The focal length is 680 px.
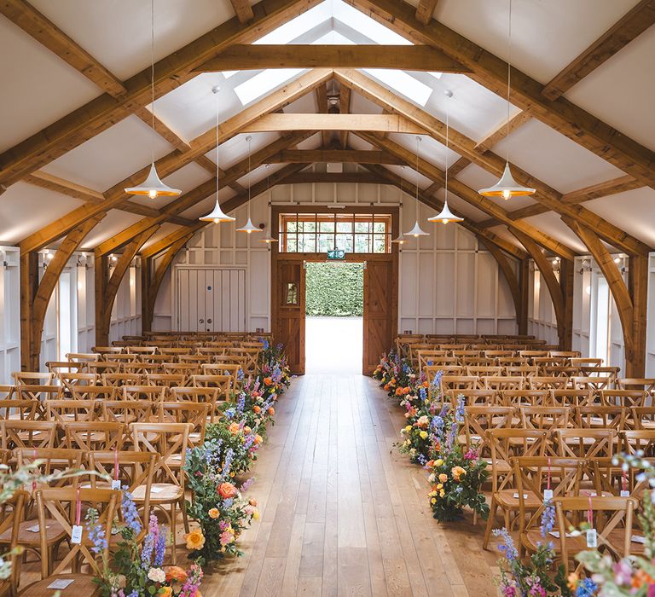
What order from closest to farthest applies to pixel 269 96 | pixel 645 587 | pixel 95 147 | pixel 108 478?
pixel 645 587 < pixel 108 478 < pixel 95 147 < pixel 269 96

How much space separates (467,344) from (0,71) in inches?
376

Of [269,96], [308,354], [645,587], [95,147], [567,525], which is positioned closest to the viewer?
[645,587]

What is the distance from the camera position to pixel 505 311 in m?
16.2

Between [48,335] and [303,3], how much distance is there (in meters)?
7.17

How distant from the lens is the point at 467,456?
5996mm

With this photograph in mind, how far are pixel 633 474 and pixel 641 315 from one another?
4.99 m

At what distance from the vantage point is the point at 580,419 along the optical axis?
627 centimetres

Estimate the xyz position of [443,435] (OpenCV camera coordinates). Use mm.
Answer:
(1161, 1365, 6746)

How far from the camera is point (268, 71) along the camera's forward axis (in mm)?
9203

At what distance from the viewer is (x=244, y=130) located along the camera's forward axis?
9.98 metres

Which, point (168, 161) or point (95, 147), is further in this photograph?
point (168, 161)

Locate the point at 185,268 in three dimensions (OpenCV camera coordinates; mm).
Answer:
(-3395, -724, 16172)

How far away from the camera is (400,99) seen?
980 cm

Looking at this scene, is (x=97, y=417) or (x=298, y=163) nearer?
(x=97, y=417)

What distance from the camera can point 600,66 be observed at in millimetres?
5719

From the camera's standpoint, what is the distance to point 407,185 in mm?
15508

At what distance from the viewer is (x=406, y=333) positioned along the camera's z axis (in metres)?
15.8

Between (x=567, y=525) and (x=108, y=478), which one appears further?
(x=567, y=525)

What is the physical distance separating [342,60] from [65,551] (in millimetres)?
5319

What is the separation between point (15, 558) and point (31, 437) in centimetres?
236

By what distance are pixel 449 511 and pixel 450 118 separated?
549cm

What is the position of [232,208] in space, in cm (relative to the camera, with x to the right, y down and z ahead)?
(-223, -211, 1583)
